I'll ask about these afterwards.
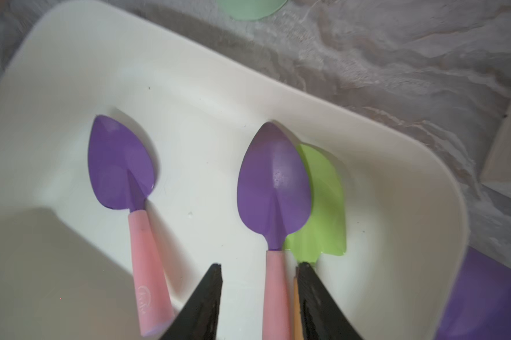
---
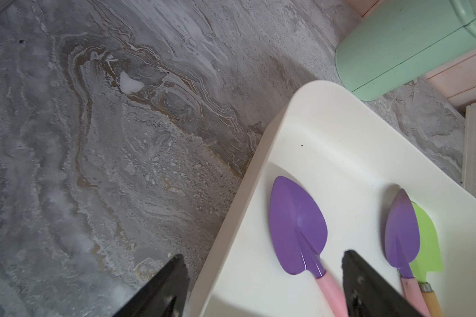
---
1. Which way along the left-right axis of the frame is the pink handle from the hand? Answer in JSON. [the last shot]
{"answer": "right"}
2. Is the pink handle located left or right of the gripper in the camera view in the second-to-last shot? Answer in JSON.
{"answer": "left"}
